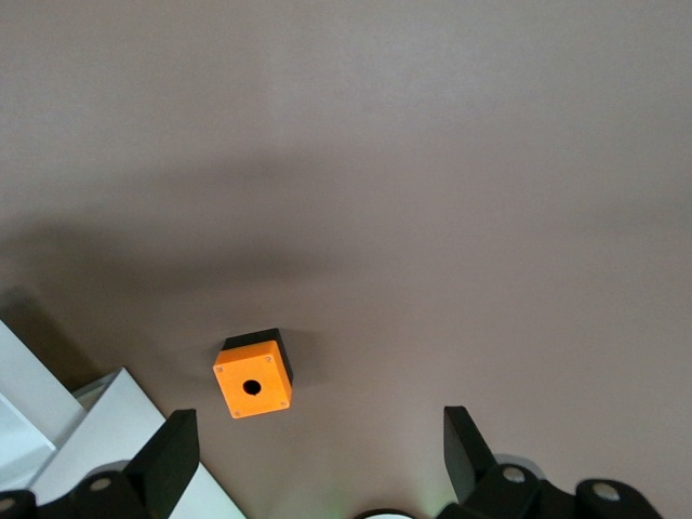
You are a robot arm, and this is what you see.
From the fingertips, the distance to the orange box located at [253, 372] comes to 34 centimetres.
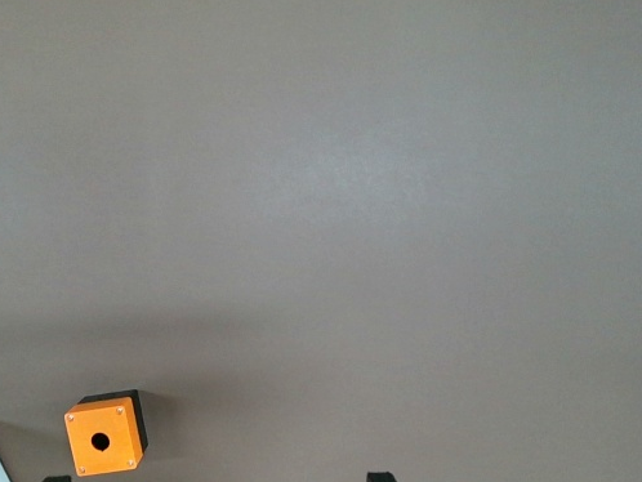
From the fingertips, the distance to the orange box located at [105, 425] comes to 45 centimetres.
